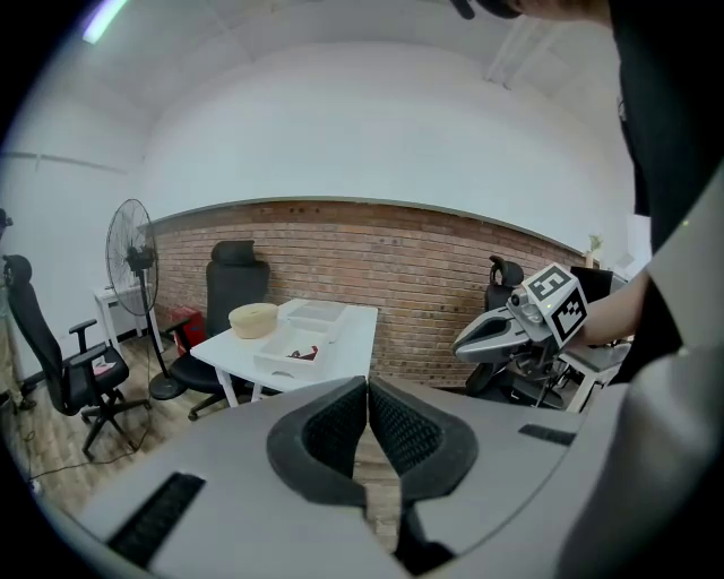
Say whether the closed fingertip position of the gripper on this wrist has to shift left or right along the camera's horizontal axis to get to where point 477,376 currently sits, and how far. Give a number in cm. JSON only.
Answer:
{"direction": "right", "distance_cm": 61.3}

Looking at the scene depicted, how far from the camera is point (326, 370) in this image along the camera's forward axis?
1.501 ft

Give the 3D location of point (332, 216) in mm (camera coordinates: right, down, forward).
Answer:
(-216, -497, 1061)

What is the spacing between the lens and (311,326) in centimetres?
62.3

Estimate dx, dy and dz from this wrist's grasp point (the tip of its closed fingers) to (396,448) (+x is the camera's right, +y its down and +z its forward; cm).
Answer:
(0.9, 2.9, -4.0)

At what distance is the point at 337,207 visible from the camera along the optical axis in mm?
1047

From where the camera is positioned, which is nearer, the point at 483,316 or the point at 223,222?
the point at 483,316

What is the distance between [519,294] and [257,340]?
74.6cm

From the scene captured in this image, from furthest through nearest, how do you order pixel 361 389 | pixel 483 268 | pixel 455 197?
pixel 483 268, pixel 455 197, pixel 361 389

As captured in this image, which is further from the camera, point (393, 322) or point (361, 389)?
point (393, 322)

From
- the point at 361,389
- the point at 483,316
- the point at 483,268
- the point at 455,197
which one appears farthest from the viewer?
the point at 483,268

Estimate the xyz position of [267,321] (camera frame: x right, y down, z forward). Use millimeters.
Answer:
(-383, 118, 615)

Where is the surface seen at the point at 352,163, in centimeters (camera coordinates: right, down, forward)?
(-7.3, -75.5, 86.3)

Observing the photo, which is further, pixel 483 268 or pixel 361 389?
pixel 483 268

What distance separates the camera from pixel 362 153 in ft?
2.770

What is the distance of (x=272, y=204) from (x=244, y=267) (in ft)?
1.606

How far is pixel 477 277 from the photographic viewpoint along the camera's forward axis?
3.557 ft

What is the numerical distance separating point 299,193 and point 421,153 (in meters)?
0.777

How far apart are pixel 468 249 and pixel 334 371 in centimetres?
112.8

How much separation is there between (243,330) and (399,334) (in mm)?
958

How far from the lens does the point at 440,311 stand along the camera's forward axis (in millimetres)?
1139

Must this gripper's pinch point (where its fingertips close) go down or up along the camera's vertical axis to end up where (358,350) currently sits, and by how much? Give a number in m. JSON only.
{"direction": "down", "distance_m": 0.155}

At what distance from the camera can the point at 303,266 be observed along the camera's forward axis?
1131mm

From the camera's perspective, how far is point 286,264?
1.133 metres

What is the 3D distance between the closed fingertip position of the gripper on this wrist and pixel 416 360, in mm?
1261

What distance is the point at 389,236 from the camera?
106.8 centimetres

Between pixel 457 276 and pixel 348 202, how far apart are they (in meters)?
0.882
